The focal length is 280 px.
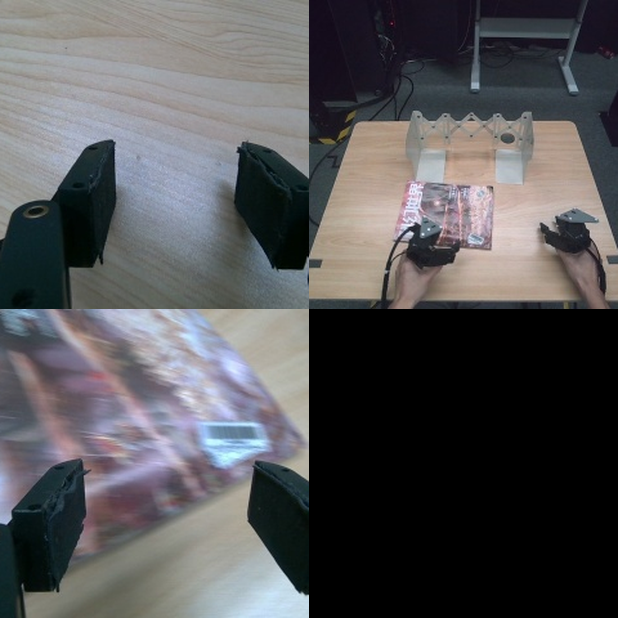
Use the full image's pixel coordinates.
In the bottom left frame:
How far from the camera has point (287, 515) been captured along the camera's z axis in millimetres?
77

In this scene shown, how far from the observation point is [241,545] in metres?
0.139

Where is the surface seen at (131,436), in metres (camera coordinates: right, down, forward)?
(-0.013, -0.015, 0.157)

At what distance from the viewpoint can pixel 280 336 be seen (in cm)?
23.3

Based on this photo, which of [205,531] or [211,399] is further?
[211,399]

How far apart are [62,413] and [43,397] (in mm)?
16

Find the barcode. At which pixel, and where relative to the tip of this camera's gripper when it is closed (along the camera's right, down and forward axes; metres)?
(233, 433), offset (0.044, -0.025, 0.060)

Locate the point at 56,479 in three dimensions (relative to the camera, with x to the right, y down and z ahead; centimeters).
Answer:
(-2.8, 0.5, 7.8)

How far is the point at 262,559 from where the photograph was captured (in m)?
0.137

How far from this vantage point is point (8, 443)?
0.458ft

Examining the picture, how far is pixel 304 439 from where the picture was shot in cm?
18.2

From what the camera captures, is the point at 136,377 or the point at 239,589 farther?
the point at 136,377

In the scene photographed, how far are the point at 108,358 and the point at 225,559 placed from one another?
0.459ft

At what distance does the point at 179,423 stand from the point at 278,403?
2.97 inches

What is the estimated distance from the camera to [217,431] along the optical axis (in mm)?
170

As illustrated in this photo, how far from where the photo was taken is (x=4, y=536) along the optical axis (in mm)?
60

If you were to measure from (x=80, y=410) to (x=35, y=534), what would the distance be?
10.8 cm

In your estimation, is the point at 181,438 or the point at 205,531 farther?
the point at 181,438
